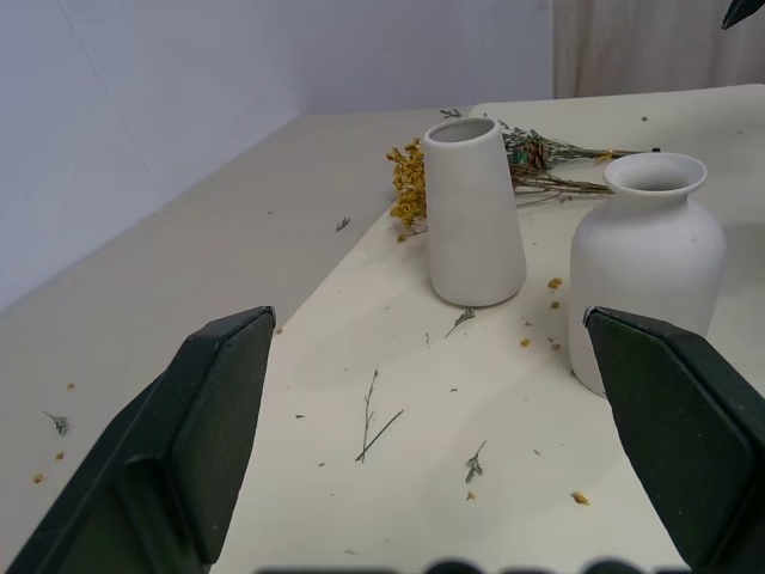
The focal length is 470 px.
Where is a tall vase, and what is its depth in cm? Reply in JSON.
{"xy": [473, 242], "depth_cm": 34.8}
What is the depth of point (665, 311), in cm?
23.9
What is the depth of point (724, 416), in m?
0.06
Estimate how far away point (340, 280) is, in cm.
45.9
